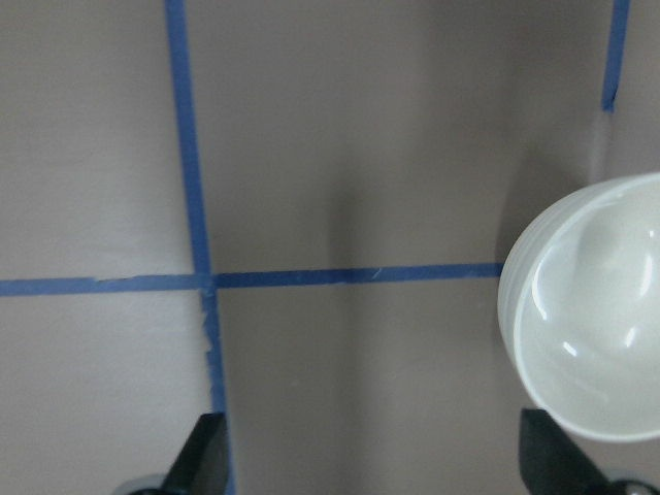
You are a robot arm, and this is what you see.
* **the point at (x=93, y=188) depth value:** 26.7cm
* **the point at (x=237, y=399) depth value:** 31.1cm
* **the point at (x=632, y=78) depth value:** 28.2cm
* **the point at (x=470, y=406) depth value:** 33.1cm
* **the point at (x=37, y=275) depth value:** 27.7cm
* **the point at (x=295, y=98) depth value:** 26.6cm
